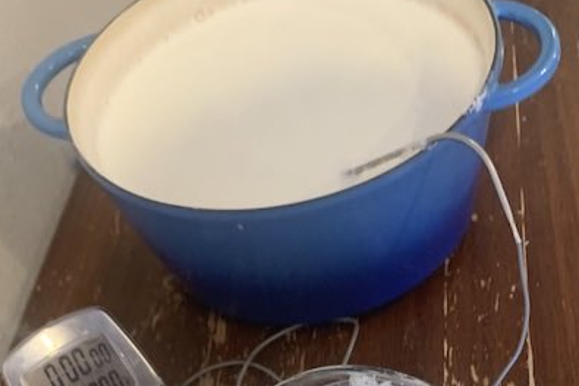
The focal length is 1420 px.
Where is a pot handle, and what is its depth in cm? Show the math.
Position in the image: (540, 65)
Edges: (518, 102), (532, 8)
Apparent size = √((532 − 518)² + (102 − 8)²) = 95 px
Physical size ≈ 4.7 cm
Depth = focal length × physical size ÷ apparent size = 1420 × 4.7 ÷ 95 = 70.3 cm
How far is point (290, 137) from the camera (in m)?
0.765
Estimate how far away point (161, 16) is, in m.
0.792
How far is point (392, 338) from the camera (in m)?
0.755
